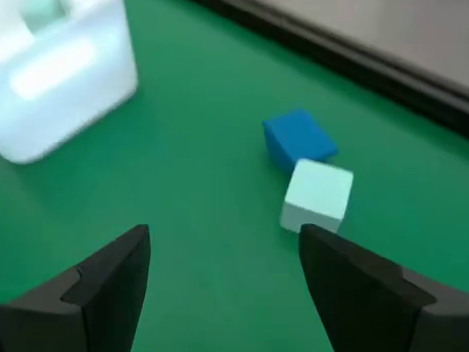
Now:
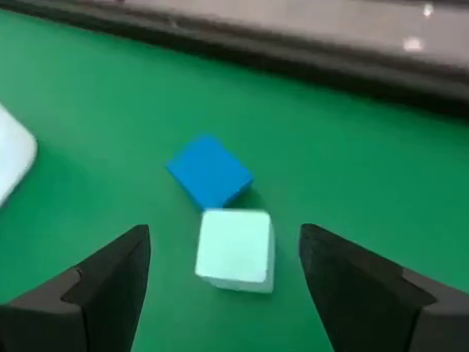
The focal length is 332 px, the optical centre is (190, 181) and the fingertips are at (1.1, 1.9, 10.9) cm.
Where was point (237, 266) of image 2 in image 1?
[320, 202]
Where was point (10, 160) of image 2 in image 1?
[117, 86]
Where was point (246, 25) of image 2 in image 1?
[343, 35]
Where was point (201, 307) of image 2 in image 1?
[266, 239]
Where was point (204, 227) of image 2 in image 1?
[297, 170]
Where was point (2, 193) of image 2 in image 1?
[96, 113]
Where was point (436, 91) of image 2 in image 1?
out of view
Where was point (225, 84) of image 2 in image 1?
[314, 79]
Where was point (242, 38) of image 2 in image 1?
[333, 42]
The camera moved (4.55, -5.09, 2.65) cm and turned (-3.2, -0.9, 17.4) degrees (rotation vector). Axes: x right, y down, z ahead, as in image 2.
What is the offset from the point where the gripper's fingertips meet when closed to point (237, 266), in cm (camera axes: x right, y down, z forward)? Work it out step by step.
Same point in image 1: (320, 202)
Lens distortion: small
Without the rotation = (320, 202) rotated by (3.2, 0.9, -17.4) degrees = (324, 143)
Disparity in y = 143 - 266 = -123 px
Pixels from centre = 143 - 181 = -38 px
Depth = (focal length · move down - pixels from centre · move ahead) / disparity = (332 · (-5.09) - (-38) · 2.65) / (-123) = (-1689.88 - (-100.7)) / (-123) = -1589.18 / (-123) = 12.9 cm
Right of the camera = (x - centre x) · depth / focal length = (237 - 190) · 12.9 / 332 = 1.8 cm
Down from the camera = (y - centre y) · depth / focal length = (266 - 181) · 12.9 / 332 = 3.3 cm
Offset = (right, down, depth) - fingertips = (1.8, 3.3, 12.9) - (1.1, 1.9, 10.9) = (0.7, 1.4, 2.0) cm
Would closing now pinch that exact spot? no
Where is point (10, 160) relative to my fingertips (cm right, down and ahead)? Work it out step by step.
Same point in image 1: (117, 86)
Lens distortion: small
Without the rotation = (117, 86) rotated by (3.2, 0.9, -17.4) degrees = (93, 92)
Disparity in x = 93 - 10 = 83 px
Pixels from centre = 93 - 190 = -97 px
Depth = (focal length · move right - pixels from centre · move ahead) / disparity = (332 · 4.55 - (-97) · 2.65) / 83 = (1510.6 - (-257.05)) / 83 = 1767.65 / 83 = 21.3 cm
Right of the camera = (x - centre x) · depth / focal length = (10 - 190) · 21.3 / 332 = -11.5 cm
Down from the camera = (y - centre y) · depth / focal length = (160 - 181) · 21.3 / 332 = -1.3 cm
Offset = (right, down, depth) - fingertips = (-11.5, -1.3, 21.3) - (1.1, 1.9, 10.9) = (-12.6, -3.2, 10.4) cm
Would closing now pinch that exact spot? no
